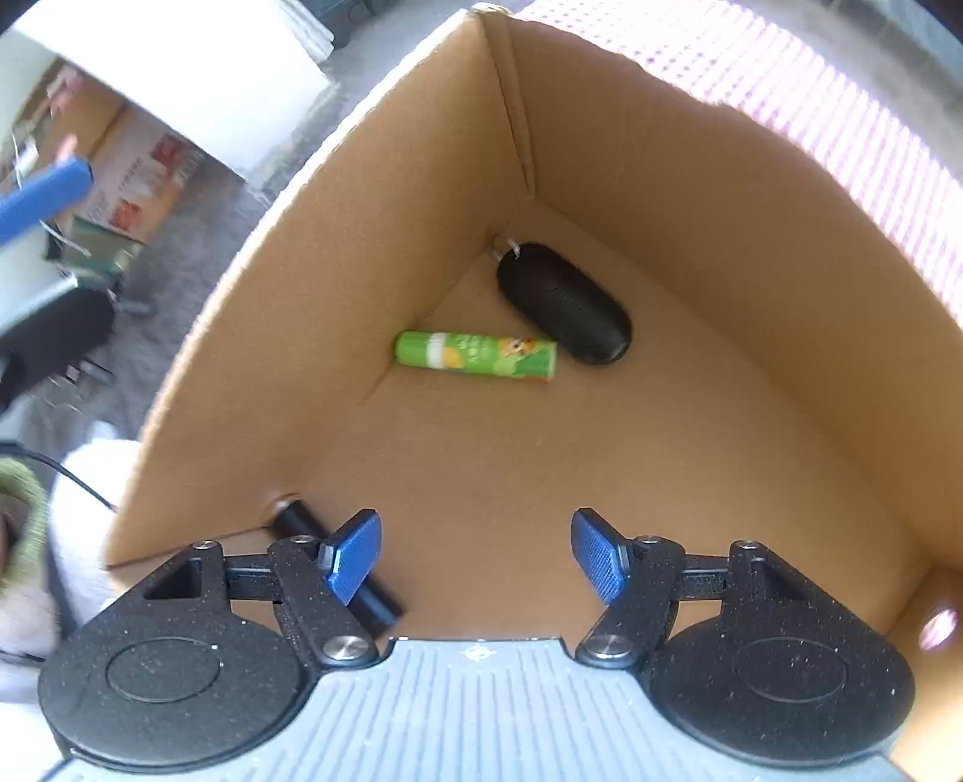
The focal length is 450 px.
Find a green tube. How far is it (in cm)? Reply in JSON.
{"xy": [476, 355], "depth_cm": 17.4}
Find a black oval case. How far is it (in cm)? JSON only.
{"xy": [567, 304], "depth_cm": 16.6}
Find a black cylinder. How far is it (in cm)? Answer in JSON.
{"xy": [375, 606], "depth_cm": 18.3}
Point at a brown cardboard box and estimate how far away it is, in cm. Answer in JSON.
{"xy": [373, 252], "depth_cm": 12.8}
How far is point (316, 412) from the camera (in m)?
0.17
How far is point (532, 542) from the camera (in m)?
0.18
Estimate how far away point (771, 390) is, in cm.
16.0
